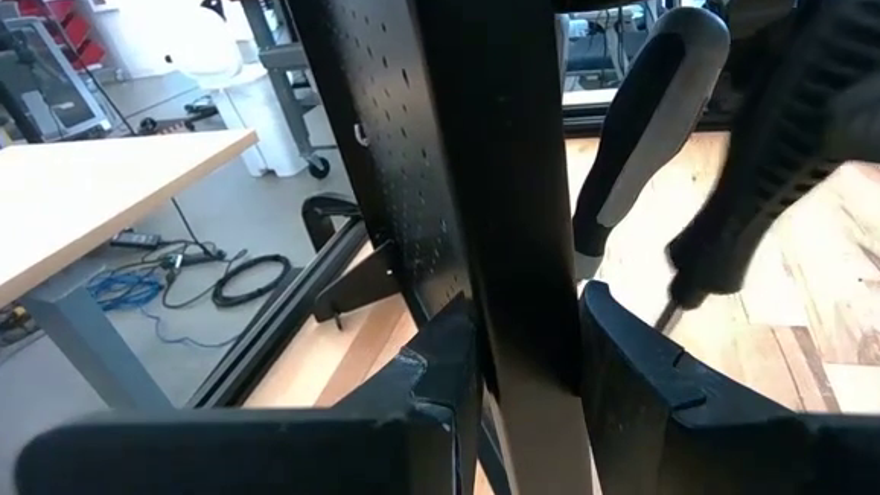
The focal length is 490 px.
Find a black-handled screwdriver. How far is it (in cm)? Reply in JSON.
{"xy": [868, 20], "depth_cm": 9.3}
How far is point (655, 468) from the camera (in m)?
0.064
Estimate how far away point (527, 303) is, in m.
0.086
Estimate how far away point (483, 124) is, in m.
0.071
